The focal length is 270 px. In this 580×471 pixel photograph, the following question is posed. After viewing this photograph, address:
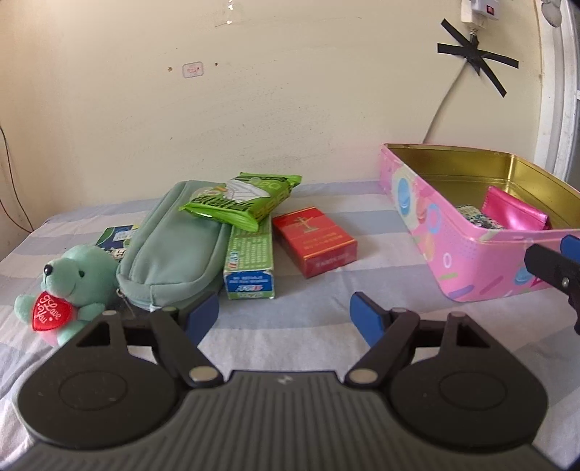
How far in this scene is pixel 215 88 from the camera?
37.8 centimetres

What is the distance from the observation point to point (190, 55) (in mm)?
344

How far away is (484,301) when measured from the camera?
18.8 centimetres

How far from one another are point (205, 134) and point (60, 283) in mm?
333

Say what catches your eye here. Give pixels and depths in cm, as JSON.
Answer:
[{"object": "pink pouch", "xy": [511, 214], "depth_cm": 24.3}, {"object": "pink biscuit tin", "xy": [428, 217], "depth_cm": 23.9}, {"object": "green snack packet", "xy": [243, 199], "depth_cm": 27.4}, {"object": "teal teddy bear", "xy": [63, 286], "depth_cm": 16.3}, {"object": "small patterned box", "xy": [479, 216], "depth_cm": 26.2}, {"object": "red pack", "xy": [314, 241], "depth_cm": 25.4}]

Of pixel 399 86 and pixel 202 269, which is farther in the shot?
pixel 399 86

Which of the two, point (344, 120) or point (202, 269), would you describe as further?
point (344, 120)

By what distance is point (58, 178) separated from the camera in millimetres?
432

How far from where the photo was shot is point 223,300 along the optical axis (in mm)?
228

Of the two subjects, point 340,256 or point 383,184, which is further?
point 383,184

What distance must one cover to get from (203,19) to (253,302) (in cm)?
41.6

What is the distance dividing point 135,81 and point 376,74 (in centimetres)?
40.4

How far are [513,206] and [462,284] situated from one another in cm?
16.1

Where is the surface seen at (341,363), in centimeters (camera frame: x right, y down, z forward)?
(4.0, 8.9, 16.6)

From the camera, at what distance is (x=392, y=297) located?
0.699ft

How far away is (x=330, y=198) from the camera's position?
0.397 m

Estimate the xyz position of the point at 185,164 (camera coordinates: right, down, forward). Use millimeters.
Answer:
(-172, -121, 444)

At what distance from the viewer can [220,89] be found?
0.379m
